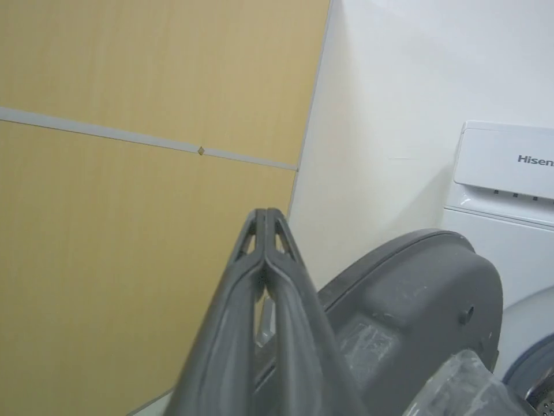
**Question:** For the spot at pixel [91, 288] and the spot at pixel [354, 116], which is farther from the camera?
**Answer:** The spot at pixel [354, 116].

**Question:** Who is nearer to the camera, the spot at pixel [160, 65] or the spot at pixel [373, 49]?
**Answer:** The spot at pixel [160, 65].

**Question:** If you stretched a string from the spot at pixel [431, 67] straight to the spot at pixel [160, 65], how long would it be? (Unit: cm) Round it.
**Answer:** Roughly 81 cm.

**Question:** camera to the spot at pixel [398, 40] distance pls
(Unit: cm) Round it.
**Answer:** Roughly 92 cm.

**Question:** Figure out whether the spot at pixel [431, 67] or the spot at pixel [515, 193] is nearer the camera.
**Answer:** The spot at pixel [515, 193].

